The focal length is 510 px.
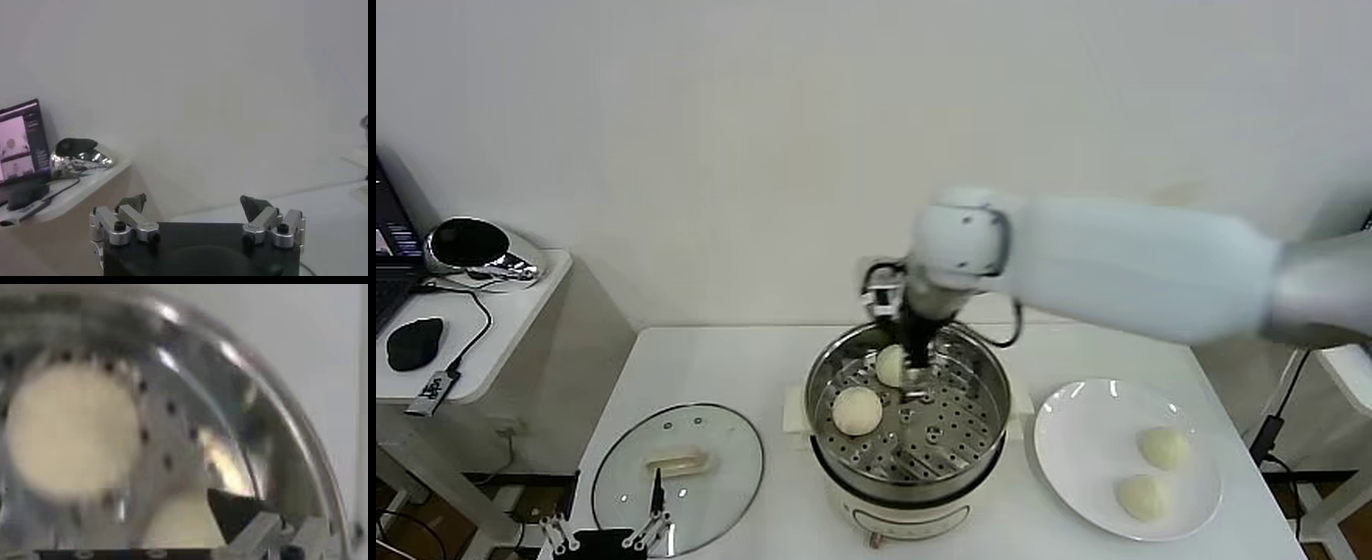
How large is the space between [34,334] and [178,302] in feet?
0.305

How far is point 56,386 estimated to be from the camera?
275 mm

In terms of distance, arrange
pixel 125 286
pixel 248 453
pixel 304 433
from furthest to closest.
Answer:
pixel 248 453, pixel 304 433, pixel 125 286

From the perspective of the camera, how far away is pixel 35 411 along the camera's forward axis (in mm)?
271

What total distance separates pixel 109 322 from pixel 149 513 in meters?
0.117

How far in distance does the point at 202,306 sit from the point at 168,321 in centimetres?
25.8

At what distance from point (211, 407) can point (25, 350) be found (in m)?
0.115

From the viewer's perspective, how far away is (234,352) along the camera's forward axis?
26.6 centimetres

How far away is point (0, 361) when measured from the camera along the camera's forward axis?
0.280m

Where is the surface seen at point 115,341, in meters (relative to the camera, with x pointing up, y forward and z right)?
(0.049, 0.302, -0.042)

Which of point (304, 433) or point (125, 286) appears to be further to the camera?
point (304, 433)

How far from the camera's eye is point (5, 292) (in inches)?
8.57

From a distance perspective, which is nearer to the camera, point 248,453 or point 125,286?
point 125,286

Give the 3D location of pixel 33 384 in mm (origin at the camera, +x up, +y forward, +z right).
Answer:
(21, 277, -86)

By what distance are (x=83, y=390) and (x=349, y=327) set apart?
381mm

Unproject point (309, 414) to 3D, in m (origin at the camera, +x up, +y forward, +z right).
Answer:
(0.008, 0.548, 0.123)

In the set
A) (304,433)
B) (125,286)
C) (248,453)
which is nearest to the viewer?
(125,286)

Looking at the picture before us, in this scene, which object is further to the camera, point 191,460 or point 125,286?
point 191,460

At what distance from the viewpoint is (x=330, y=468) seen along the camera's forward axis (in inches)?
11.09

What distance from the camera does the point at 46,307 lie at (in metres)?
0.265

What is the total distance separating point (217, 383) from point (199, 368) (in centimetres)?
1.2

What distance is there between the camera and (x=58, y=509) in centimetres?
29.1

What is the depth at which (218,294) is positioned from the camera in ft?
1.682
